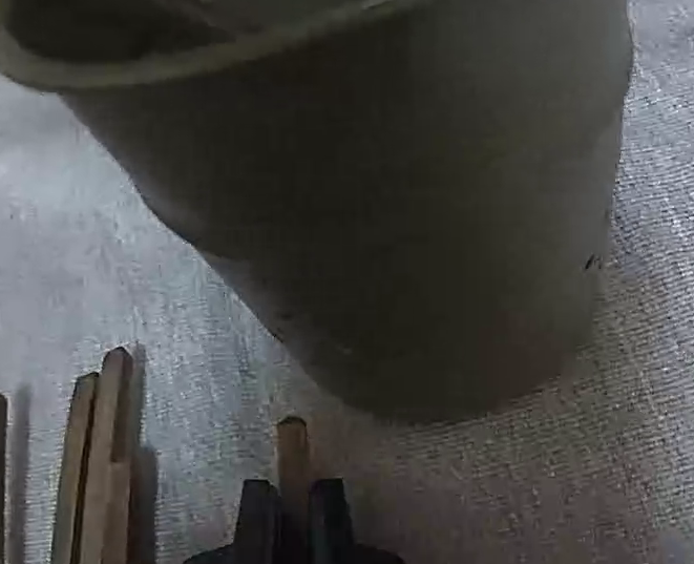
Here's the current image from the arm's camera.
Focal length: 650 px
- depth reading for the point at (352, 495): 12.7 cm
- viewer distance to the point at (86, 474): 13.7 cm
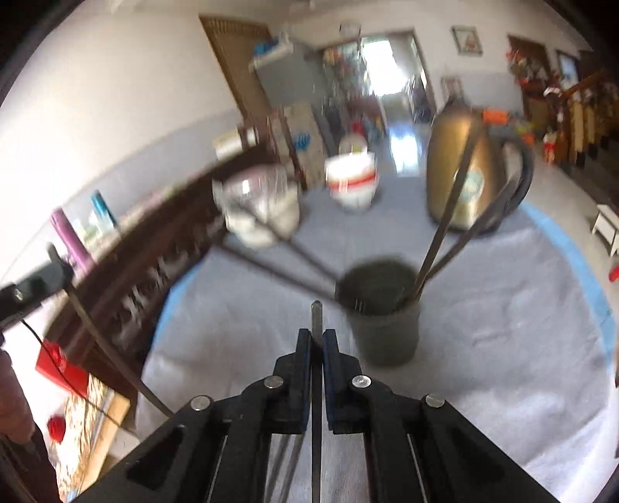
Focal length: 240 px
- depth reading for the point at (413, 156): 254.1 cm
- viewer distance to the point at (399, 88): 325.6 cm
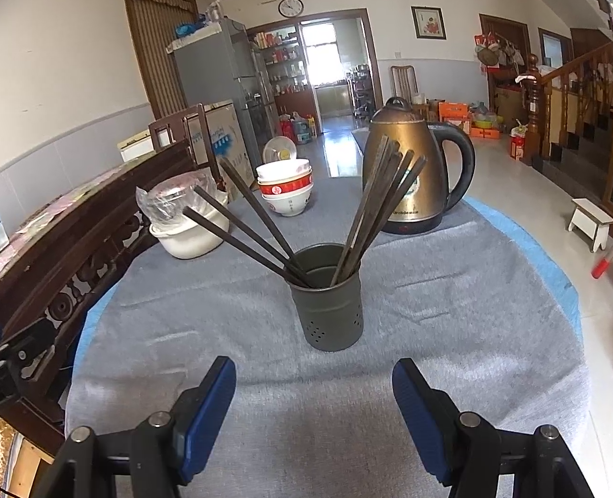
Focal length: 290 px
- depth reading for the point at (305, 342): 35.0 cm
- viewer distance to the point at (210, 100): 262.5 cm
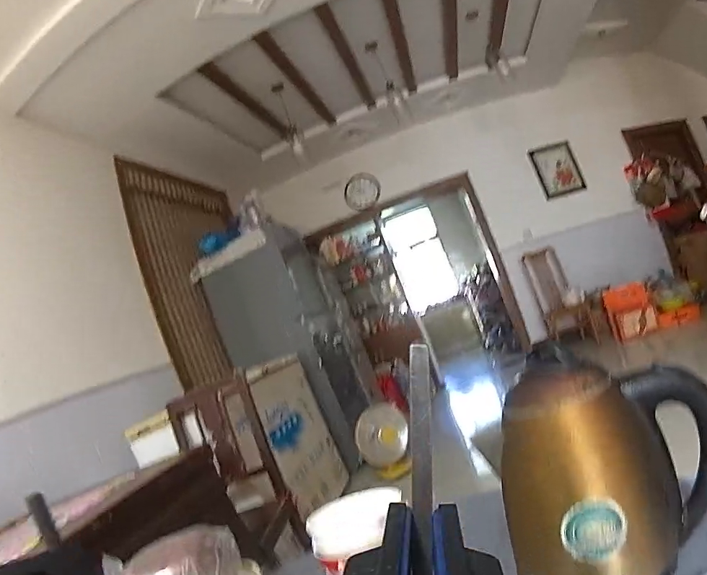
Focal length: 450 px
- depth reading for the point at (110, 555): 52.6 cm
- viewer distance to the point at (374, 449): 246.8 cm
